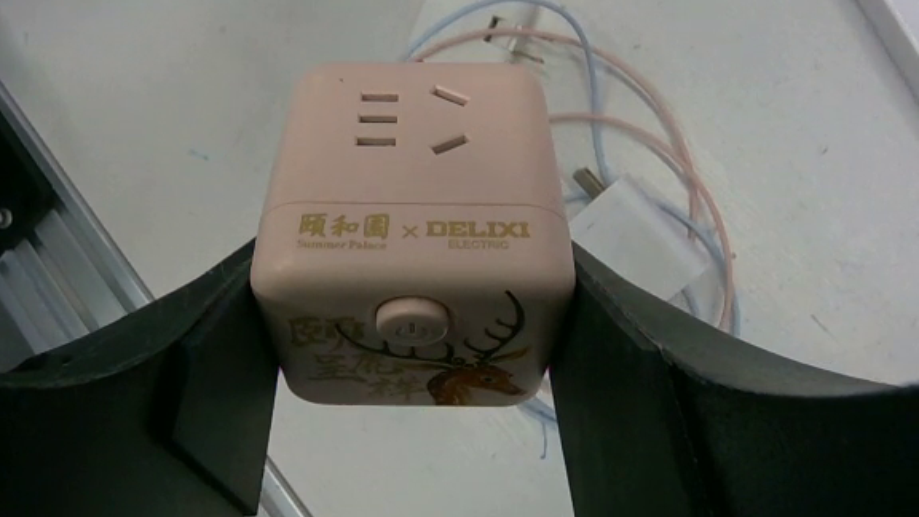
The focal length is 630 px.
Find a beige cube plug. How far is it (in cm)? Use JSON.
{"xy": [414, 270], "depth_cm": 10.1}
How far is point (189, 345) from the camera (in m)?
0.083
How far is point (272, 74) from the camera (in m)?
0.381
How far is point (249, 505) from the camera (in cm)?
11.2
